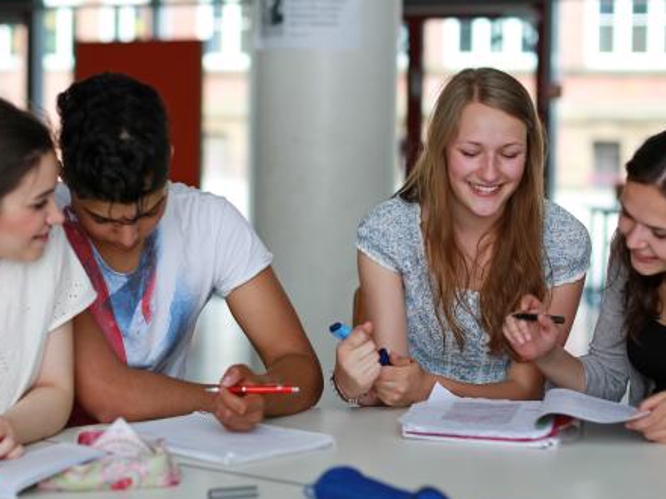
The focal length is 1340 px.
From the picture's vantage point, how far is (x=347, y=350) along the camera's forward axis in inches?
92.6

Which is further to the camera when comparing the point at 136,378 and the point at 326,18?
the point at 326,18

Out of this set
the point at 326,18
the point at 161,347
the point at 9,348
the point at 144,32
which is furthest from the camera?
the point at 144,32

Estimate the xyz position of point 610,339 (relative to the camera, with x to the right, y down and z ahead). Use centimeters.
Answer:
(56, 18, 273)

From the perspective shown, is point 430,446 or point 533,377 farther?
point 533,377

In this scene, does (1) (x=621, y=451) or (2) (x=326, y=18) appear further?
(2) (x=326, y=18)

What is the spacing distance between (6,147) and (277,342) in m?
0.77

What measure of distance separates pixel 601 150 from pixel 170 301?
8727mm

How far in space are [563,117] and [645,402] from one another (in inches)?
344

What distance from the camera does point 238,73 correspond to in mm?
11616

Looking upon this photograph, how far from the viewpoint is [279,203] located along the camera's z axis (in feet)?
17.8

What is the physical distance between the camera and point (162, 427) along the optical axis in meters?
2.20

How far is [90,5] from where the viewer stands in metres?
11.8

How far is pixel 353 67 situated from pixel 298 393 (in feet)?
9.99

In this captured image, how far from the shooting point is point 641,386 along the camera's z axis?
2.76 meters

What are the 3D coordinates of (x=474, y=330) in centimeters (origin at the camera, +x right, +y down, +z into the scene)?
(30, 17, 287)

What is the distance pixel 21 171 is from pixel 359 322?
1.05m

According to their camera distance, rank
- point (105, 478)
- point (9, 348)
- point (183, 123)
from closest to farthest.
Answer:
point (105, 478), point (9, 348), point (183, 123)

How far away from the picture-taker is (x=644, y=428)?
2166 millimetres

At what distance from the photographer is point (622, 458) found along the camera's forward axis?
206 centimetres

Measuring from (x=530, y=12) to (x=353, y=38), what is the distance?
18.1 ft

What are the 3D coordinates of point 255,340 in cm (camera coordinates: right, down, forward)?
(-16, 18, 270)

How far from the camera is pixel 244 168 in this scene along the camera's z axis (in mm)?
11843
